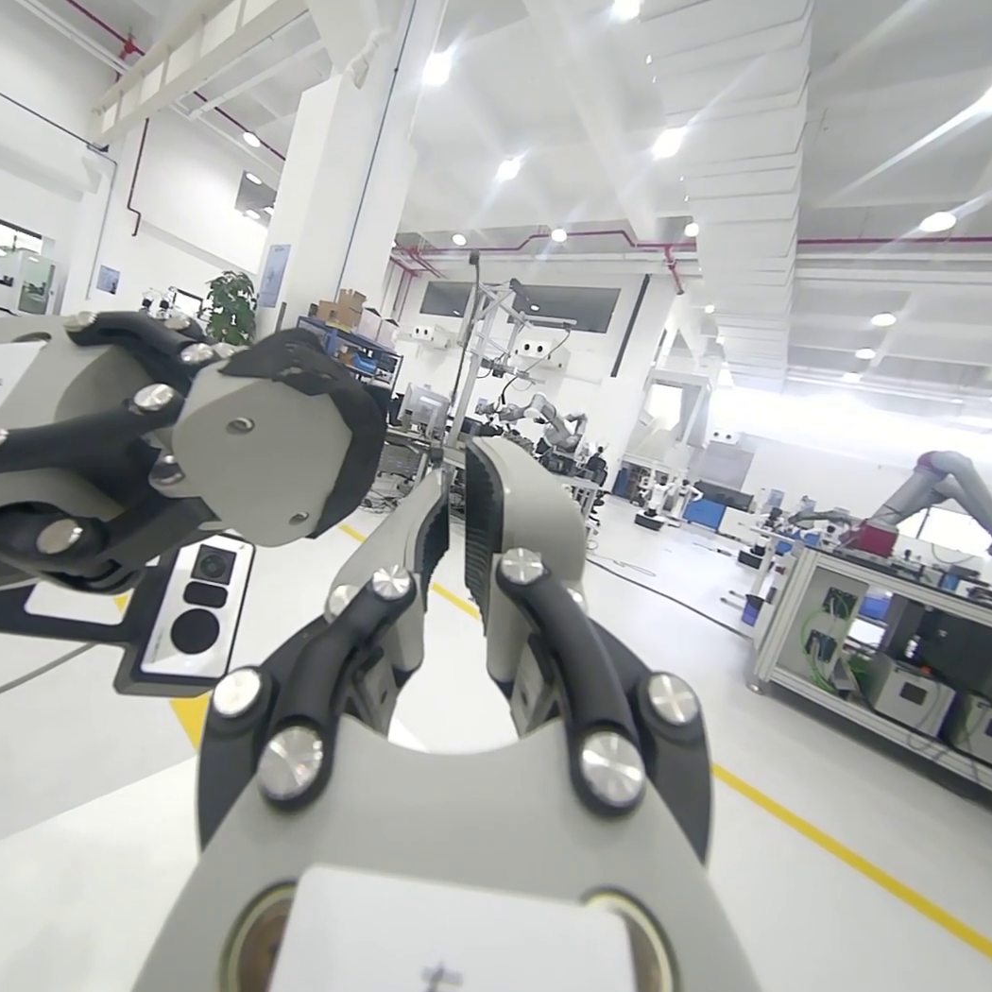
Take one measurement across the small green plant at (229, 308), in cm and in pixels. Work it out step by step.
True size ~ 54.6 cm
Opposite edges: (207, 308), (255, 308)
Size in pixels = 255 - 207 = 48 px
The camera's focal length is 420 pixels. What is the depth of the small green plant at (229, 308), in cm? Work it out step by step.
Distance = focal length * true size / size in pixels = 420 * 54.6 / 48 = 477.8 cm
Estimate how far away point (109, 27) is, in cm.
575.4
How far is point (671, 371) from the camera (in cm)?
712.0
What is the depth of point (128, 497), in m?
0.098
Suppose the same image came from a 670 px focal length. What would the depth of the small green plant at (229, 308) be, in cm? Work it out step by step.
Distance = focal length * true size / size in pixels = 670 * 54.6 / 48 = 762.1 cm
